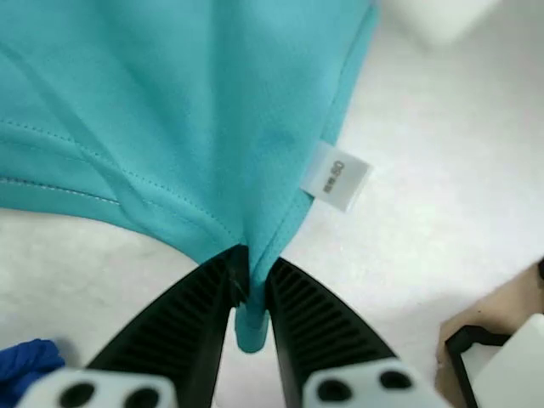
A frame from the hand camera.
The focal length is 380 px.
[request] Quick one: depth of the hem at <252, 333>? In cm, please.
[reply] ~14.2 cm.
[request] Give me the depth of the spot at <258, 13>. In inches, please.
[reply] ~4.5 in.
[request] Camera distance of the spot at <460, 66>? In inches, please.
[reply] ~5.1 in.
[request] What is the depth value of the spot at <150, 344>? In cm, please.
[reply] ~8.7 cm.
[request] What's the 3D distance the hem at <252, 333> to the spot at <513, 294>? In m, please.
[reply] ~0.119 m.
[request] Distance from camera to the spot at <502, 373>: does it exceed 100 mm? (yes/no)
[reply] Yes.
